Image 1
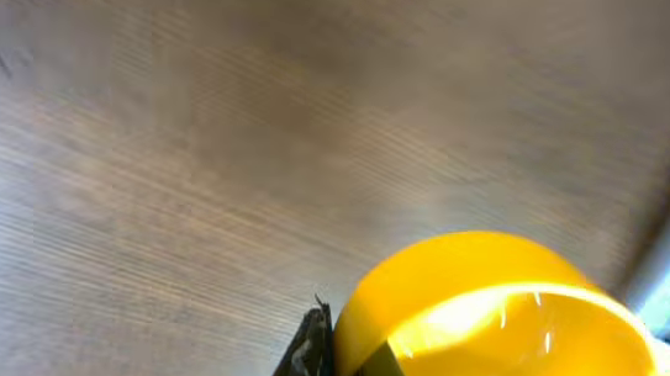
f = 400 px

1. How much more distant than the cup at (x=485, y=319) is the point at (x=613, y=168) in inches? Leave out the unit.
2.7
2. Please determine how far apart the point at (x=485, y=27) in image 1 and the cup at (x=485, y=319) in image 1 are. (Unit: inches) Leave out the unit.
4.1
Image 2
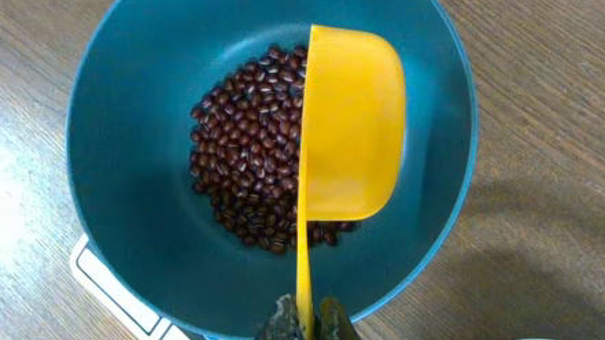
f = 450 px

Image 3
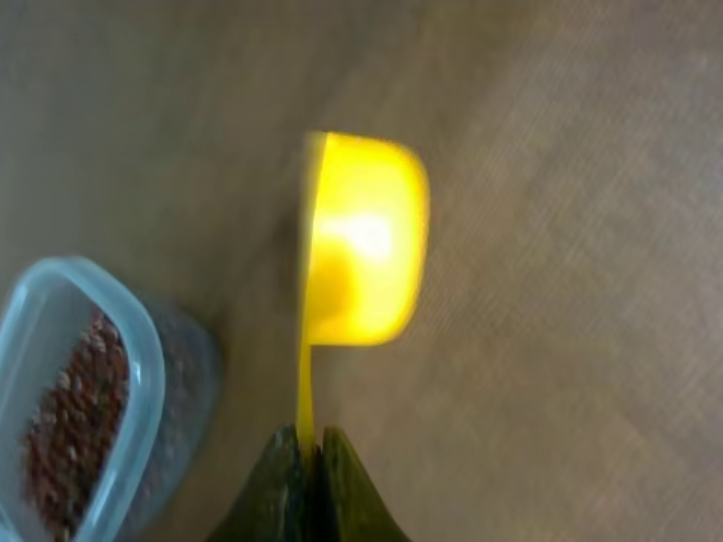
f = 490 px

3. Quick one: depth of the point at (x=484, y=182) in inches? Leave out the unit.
8.6
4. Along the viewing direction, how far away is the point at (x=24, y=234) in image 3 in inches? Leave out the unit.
14.8
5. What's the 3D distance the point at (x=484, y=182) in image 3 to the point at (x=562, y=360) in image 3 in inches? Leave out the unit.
3.2
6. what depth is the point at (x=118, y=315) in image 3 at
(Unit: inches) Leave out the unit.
8.1
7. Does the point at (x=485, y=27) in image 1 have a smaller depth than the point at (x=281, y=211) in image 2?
Yes
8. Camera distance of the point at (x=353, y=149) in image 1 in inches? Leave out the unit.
5.8
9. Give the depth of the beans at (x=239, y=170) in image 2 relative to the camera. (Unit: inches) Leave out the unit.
9.3
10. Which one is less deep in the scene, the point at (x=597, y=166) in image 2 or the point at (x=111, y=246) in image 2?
point at (x=111, y=246) in image 2
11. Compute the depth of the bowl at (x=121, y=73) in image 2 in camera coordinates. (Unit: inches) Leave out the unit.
8.2
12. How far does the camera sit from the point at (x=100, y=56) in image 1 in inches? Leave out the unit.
5.0
